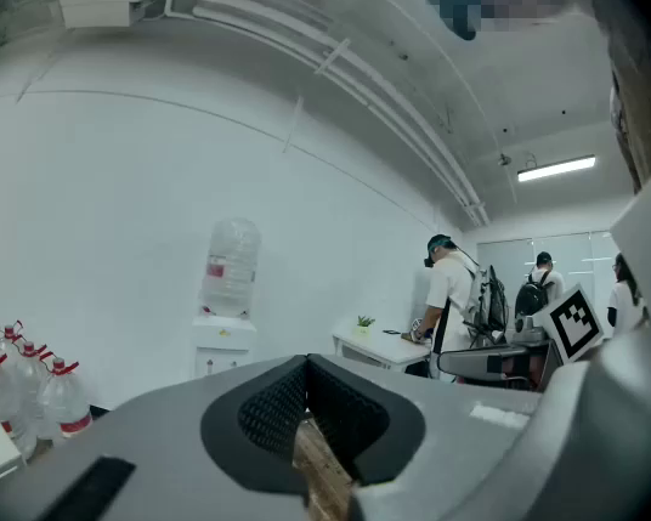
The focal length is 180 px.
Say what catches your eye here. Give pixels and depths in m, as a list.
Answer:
- dispenser (228, 312): 0.811 m

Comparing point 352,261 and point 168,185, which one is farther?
point 352,261

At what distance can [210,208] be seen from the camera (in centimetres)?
96.7

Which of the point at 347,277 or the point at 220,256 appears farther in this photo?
the point at 347,277

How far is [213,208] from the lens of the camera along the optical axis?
976 mm

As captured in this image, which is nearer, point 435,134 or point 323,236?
point 323,236

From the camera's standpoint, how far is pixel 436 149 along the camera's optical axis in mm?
1828

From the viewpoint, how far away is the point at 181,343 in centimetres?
81.4

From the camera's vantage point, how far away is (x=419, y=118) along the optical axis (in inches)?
57.10

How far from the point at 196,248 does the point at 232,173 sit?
550mm

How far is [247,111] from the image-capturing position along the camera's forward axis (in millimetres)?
1109

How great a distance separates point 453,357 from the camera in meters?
0.184

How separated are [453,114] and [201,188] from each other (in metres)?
3.149

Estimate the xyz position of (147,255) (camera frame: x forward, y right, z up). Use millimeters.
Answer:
(745, -971, 26)

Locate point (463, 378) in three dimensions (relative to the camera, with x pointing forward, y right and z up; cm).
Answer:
(17.4, 17.0, -14.2)

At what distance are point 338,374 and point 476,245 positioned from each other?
4343 mm

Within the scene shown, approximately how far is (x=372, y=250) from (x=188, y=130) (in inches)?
69.93

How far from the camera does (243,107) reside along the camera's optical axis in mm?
1092
